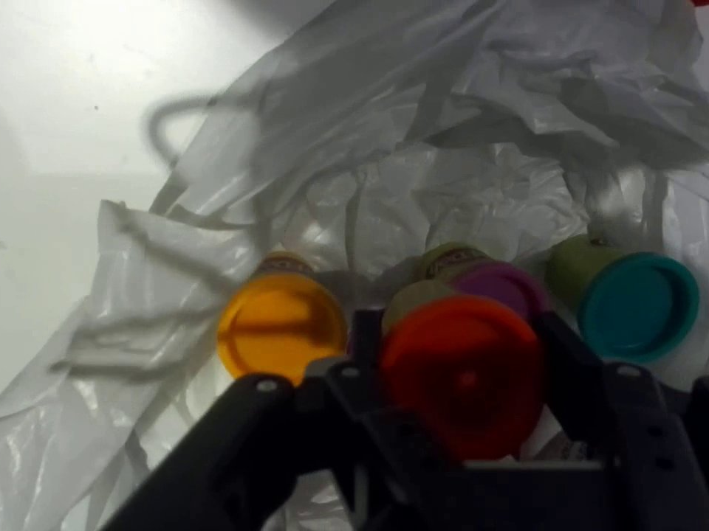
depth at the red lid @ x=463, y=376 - 16 cm.
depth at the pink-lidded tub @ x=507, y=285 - 21 cm.
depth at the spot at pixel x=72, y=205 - 24 cm.
